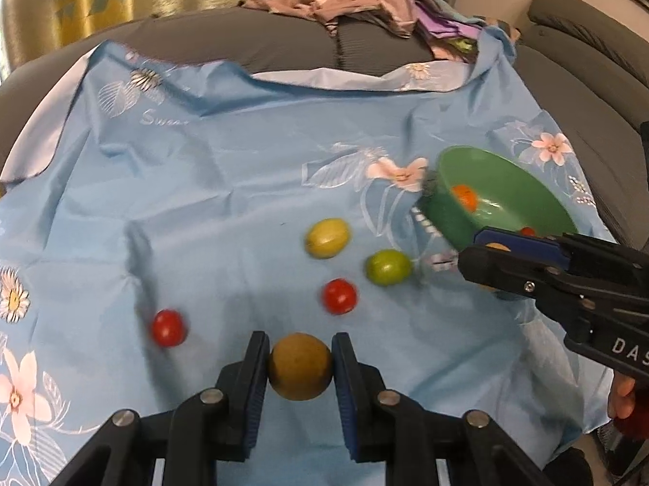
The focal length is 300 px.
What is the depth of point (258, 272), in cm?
26.4
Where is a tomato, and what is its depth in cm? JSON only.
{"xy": [339, 294], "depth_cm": 23.3}
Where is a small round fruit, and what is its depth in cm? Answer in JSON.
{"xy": [298, 365], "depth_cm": 10.2}
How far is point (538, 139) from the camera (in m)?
0.52
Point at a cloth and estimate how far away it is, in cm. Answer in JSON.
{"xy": [178, 187], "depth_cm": 27.8}
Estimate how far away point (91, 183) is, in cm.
31.6
